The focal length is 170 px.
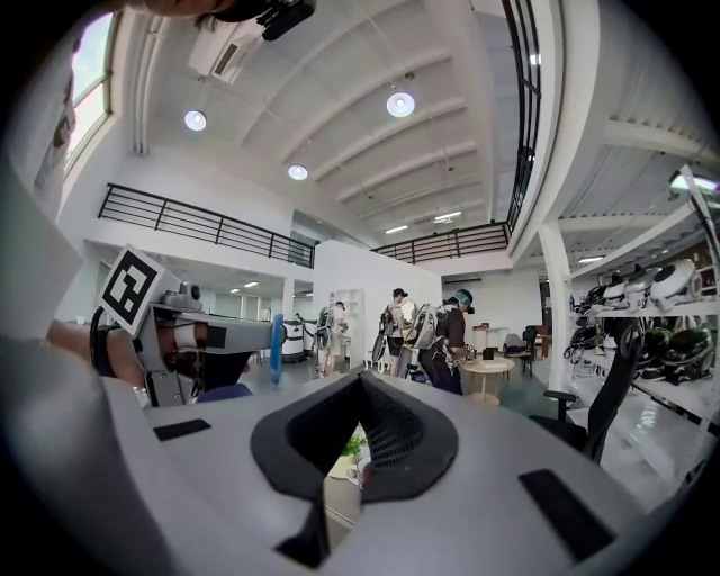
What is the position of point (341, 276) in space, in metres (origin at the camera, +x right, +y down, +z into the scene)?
(-0.547, -0.404, 4.755)

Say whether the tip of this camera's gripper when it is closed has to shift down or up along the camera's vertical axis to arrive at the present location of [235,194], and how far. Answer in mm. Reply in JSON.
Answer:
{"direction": "up", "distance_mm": 2850}

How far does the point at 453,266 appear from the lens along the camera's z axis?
4.410 m

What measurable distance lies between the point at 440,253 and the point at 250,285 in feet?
21.397

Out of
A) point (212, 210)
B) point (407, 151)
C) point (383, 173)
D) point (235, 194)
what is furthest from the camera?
point (383, 173)

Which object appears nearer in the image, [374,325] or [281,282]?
[374,325]

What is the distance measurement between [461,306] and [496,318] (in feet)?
14.032

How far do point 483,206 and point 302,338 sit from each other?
873.7 cm

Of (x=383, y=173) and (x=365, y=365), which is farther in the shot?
(x=383, y=173)

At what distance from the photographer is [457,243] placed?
14.693 feet

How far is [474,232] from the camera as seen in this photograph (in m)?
4.294

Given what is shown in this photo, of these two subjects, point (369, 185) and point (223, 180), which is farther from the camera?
point (369, 185)

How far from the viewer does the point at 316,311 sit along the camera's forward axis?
5218 millimetres

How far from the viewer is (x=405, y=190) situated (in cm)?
614.5

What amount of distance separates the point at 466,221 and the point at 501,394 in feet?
25.214

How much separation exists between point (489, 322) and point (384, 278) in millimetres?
3694

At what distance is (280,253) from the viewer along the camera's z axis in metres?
4.816

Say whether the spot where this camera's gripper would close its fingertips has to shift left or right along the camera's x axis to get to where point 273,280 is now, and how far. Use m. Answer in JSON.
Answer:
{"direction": "left", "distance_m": 2.916}

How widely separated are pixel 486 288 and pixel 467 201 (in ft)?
13.887

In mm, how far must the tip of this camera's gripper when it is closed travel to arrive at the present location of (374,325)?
3982

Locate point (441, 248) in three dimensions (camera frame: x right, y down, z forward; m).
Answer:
(2.455, -1.296, 4.823)

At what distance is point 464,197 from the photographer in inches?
237.11

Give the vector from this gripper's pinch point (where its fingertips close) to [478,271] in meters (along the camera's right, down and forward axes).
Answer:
(3.173, -0.562, 3.931)

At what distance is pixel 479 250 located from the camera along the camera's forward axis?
13.649 ft

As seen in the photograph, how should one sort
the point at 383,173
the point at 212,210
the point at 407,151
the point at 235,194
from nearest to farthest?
the point at 212,210
the point at 235,194
the point at 407,151
the point at 383,173

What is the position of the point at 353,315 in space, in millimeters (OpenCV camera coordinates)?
(-176, 624, 4200)

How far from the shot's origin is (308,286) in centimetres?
635.2
